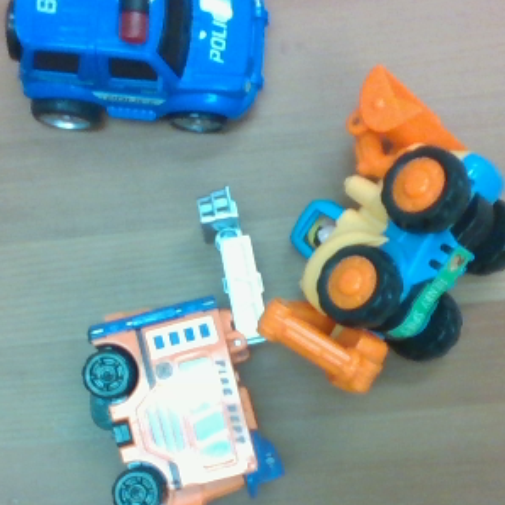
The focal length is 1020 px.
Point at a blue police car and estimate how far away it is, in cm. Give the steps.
Pixel: (136, 51)
Edge pixels: (12, 59), (263, 59)
Size in pixels = 263 - 12 = 251 px
Physical size ≈ 8.4 cm
Depth = focal length * physical size / size in pixels = 1020 * 8.4 / 251 = 34.1 cm
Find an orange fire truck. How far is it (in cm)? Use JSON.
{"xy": [178, 419], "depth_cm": 33.7}
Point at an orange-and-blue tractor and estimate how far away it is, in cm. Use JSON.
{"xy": [405, 258], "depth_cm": 30.9}
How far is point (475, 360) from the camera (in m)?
0.365
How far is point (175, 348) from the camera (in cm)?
33.9
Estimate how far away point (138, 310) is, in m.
0.371
